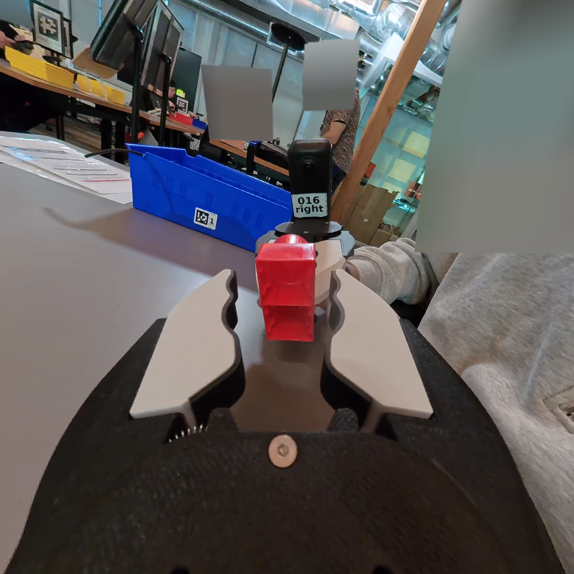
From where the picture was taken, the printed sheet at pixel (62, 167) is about 47 cm away.
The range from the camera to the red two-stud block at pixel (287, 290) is 13 cm.
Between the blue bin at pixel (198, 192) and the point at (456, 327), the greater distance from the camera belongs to the blue bin at pixel (198, 192).
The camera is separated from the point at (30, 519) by 4 cm.
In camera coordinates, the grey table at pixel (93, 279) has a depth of 25 cm.
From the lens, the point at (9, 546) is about 10 cm away.
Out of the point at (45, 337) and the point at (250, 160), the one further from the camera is the point at (250, 160).
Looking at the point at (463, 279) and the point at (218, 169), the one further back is the point at (218, 169).
